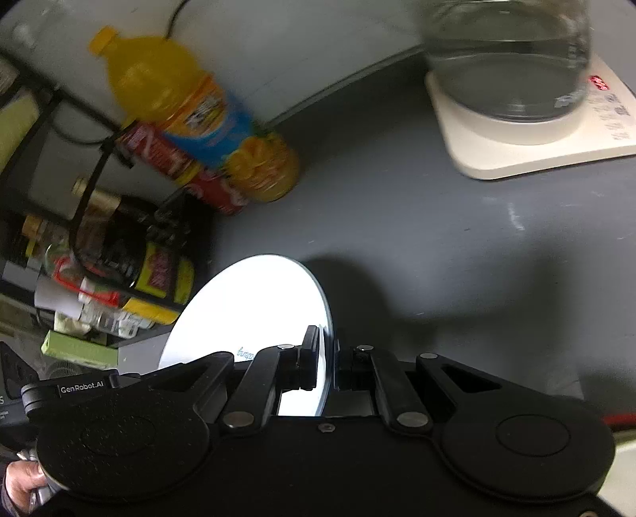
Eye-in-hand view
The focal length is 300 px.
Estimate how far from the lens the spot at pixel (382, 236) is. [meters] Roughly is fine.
~0.25 meters.
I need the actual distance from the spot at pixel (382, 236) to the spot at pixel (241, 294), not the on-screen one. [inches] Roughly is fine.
~5 inches.
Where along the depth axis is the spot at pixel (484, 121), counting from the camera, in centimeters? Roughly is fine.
~18 centimeters.
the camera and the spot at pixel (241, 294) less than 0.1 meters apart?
Nope.
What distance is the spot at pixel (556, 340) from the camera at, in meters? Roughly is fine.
~0.15 meters.
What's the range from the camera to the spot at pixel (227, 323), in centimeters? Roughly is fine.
~19 centimeters.
